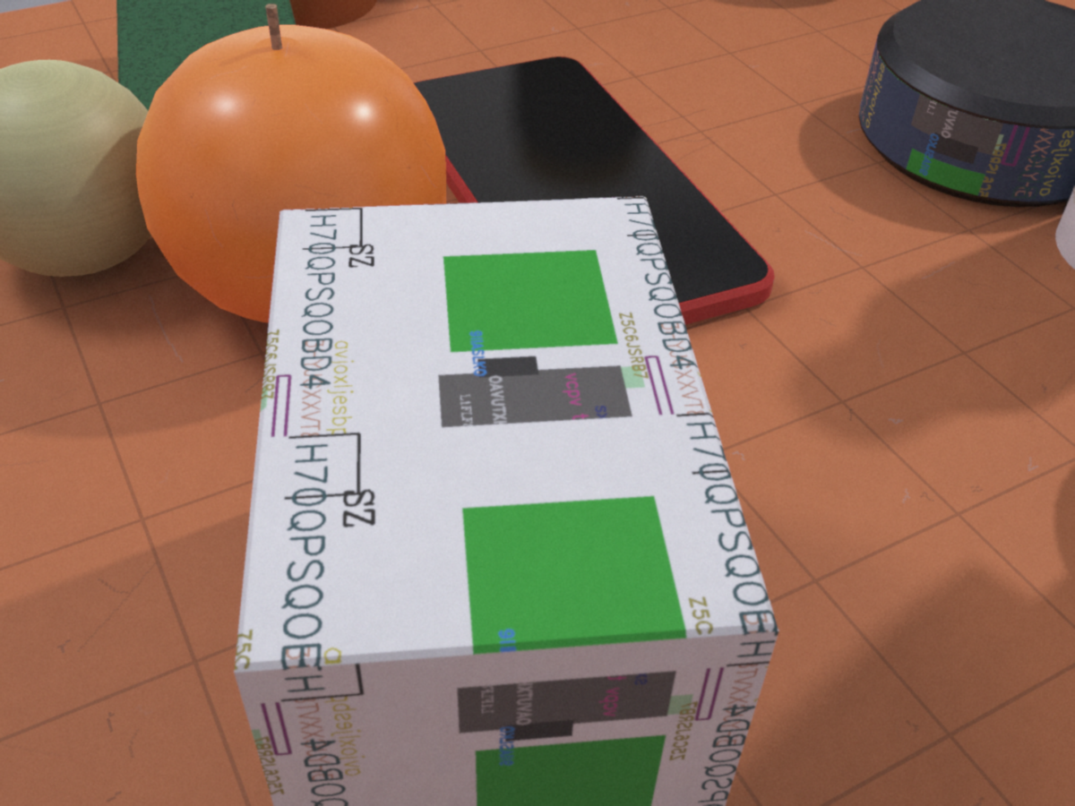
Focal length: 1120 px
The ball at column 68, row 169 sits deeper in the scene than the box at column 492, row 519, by 120 mm.
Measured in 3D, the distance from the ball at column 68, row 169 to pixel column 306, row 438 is 151 mm.
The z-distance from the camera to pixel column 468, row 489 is 160 mm.
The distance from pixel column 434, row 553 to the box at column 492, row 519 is 10 mm.
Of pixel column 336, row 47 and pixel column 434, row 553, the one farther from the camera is pixel column 336, row 47.
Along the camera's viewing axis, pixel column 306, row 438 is 167 mm out.
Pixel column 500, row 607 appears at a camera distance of 146 mm.
